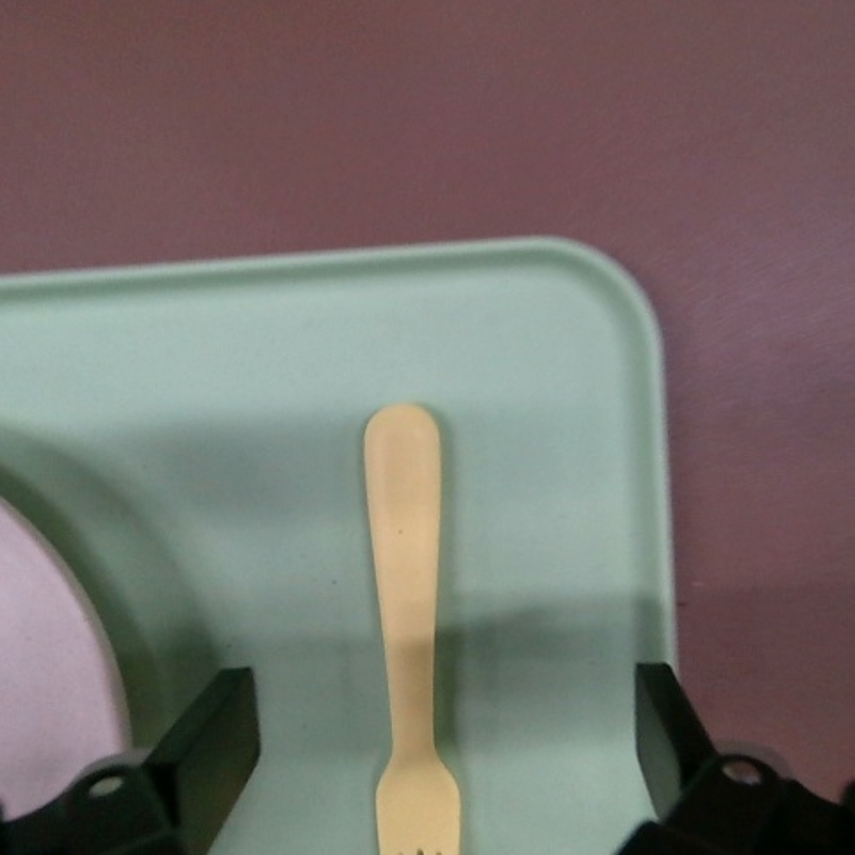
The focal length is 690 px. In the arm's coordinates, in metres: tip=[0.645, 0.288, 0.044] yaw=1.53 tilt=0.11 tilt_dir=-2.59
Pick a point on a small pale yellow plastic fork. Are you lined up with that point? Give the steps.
Small pale yellow plastic fork: pixel (419, 797)
Spot straight below the gripper: (463, 628)
Gap right in the picture: about -0.013 m
Gap up in the picture: about -0.051 m
Picture right, in the arm's axes = (cos(yaw), sin(yaw)) = (cos(1.53), sin(1.53)) = (0.041, 0.999)
Picture up, in the arm's axes = (-sin(yaw), cos(yaw)) = (-0.999, 0.041)
Move = gap right * picture right + gap up * picture up = -0.013 * (0.041, 0.999) + (-0.051) * (-0.999, 0.041) = (0.050, -0.015) m
Target = tip + move = (0.645, 0.288) + (0.050, -0.015) = (0.695, 0.273) m
Distance to move = sqrt(0.050^2 + (-0.015)^2) = 0.052 m
Lined up (within 0.02 m)? 0.052 >= 0.02, so no
